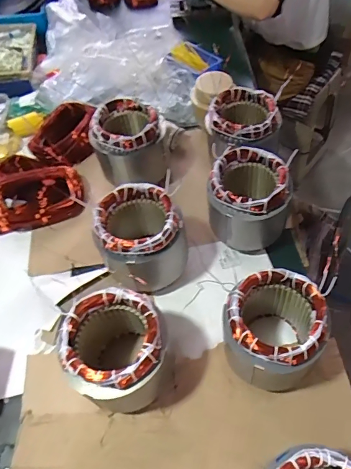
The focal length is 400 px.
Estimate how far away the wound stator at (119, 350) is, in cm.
61.3
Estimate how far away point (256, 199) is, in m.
0.703
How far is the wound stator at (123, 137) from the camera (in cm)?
85.9
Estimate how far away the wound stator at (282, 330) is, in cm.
62.4
